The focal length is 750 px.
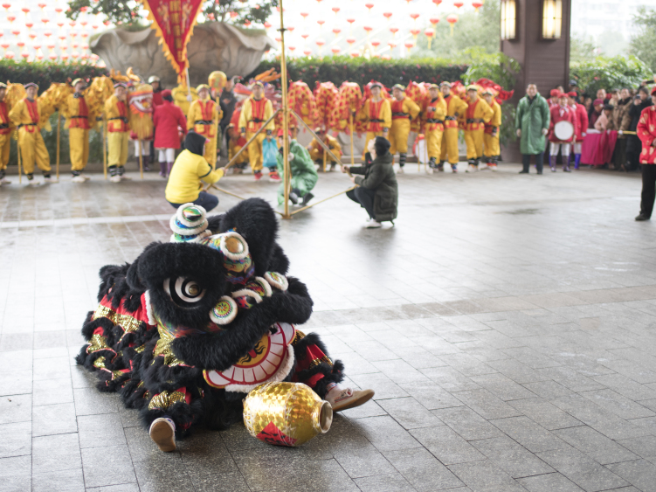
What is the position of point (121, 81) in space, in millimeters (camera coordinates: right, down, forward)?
(-3997, -3184, 14336)

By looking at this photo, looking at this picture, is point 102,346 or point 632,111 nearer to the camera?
point 102,346

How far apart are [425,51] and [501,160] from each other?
2389 centimetres

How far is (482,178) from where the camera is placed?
14.5 m

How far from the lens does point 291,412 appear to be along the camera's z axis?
313 centimetres

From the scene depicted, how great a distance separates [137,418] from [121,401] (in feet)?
0.80

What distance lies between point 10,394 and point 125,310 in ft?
2.40

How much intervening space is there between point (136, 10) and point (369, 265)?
41.9ft

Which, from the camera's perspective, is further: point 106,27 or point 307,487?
point 106,27

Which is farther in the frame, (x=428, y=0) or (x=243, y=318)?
(x=428, y=0)

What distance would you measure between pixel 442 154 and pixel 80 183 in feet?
24.3

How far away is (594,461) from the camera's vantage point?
3.09 meters

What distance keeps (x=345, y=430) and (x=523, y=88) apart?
15.1 metres

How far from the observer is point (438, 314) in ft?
17.4

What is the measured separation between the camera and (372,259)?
7213 mm

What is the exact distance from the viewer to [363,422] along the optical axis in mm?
3528

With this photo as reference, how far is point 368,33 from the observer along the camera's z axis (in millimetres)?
20242

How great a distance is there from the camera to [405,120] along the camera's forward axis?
50.4 ft

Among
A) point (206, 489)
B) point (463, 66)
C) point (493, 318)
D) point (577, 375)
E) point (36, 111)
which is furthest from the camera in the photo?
point (463, 66)

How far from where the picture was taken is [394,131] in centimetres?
1547

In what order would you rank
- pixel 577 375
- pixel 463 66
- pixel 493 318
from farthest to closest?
pixel 463 66, pixel 493 318, pixel 577 375

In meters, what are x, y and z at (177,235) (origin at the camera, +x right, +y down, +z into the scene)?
(-0.70, -0.05, 3.48)

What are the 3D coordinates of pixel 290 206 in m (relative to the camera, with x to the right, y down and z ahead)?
(-0.55, -0.57, 10.84)
